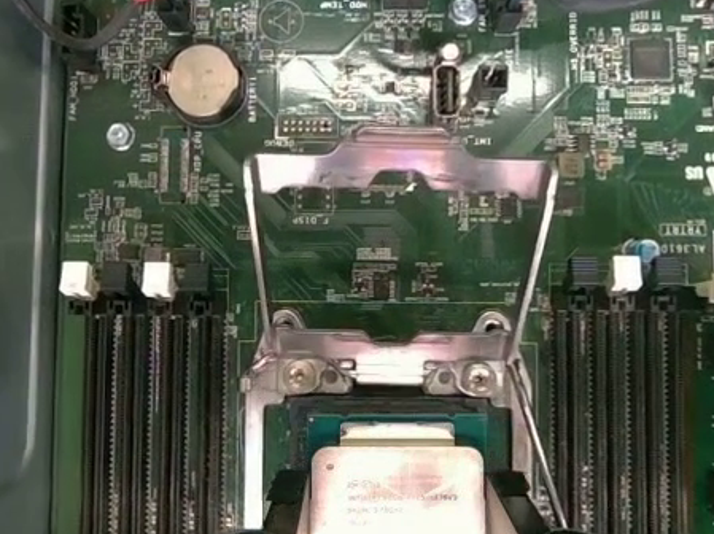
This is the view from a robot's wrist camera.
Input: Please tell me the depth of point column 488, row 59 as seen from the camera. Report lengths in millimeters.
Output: about 172mm
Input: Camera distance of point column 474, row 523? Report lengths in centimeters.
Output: about 15.5cm
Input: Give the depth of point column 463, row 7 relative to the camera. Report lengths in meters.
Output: about 0.172m
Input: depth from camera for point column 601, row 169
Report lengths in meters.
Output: about 0.170m
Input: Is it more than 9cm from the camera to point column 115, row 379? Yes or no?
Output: yes
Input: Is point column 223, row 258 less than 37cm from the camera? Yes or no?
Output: yes
